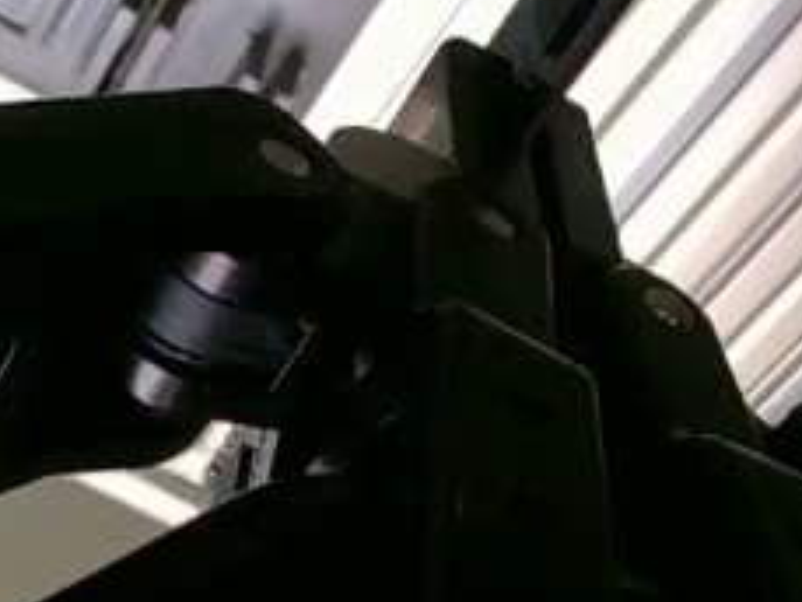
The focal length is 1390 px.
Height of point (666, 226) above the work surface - 0 mm
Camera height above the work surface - 350 mm
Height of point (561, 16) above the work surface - 205 mm
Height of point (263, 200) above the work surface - 262 mm
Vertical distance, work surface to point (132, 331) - 267 mm
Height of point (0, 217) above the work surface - 275 mm
